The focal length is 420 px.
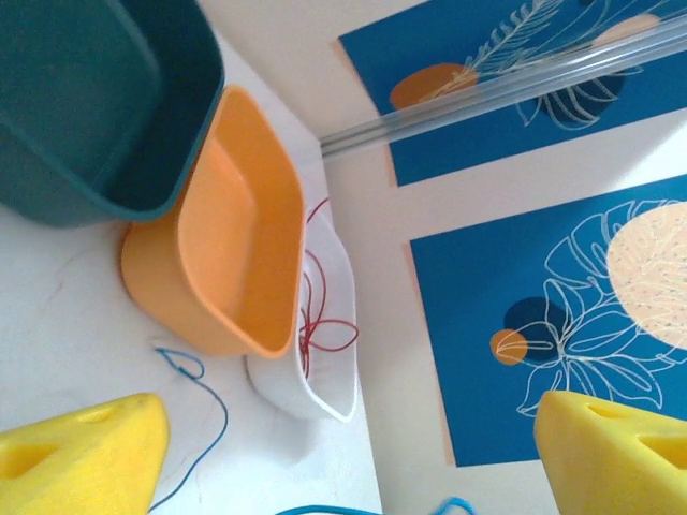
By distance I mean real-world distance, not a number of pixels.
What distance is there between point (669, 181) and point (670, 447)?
0.81 m

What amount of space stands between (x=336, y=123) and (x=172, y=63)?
0.48m

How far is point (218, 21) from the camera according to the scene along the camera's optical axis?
0.53 meters

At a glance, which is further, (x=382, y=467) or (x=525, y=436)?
(x=382, y=467)

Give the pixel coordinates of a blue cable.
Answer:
(218,400)

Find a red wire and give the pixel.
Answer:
(318, 322)

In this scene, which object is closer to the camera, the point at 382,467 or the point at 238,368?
the point at 238,368

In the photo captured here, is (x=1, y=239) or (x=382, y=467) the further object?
(x=382, y=467)

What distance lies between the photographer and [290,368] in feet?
1.27

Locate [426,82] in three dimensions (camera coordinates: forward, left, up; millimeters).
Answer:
(744, -146, 310)

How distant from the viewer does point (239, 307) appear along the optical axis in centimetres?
41.4

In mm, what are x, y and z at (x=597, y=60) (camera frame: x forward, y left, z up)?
(730, -443, 343)

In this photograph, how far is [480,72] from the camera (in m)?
0.75

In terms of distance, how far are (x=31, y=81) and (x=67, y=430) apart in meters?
0.28

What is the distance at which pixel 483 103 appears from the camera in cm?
79.7

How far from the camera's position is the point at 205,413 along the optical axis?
34.5cm

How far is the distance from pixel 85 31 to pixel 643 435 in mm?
398

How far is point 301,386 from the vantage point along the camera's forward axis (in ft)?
1.27

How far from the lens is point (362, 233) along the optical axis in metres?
0.85
